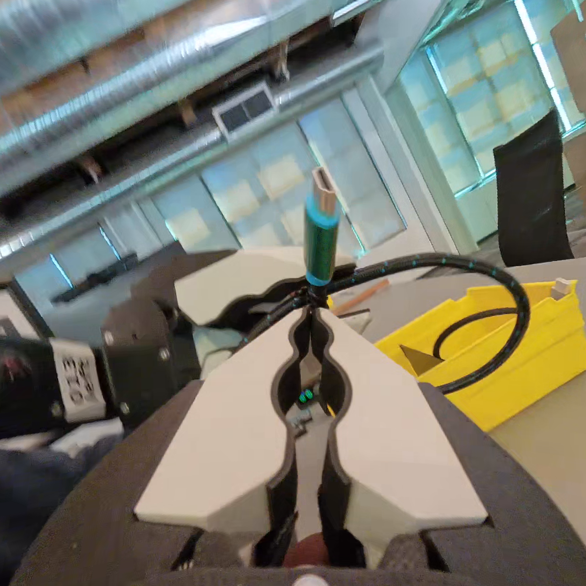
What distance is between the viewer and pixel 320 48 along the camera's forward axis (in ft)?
16.420

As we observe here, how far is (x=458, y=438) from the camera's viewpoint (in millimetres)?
73

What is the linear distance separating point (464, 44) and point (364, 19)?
152.2 cm

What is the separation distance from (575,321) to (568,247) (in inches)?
32.49

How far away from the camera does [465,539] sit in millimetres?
54

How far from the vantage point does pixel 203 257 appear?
18.9 centimetres

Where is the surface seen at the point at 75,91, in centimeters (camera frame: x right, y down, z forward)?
(-154.4, -137.9, 298.5)

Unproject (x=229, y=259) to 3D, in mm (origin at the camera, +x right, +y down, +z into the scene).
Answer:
(-30, -13, 181)

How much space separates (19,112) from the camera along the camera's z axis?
297.9 cm

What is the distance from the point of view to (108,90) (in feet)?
9.943

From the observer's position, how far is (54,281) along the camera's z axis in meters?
4.840

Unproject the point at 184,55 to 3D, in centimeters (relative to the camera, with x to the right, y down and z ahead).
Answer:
(-79.7, -170.6, 311.5)

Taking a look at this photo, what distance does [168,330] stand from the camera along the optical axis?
0.632 feet

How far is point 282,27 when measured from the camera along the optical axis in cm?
344.1
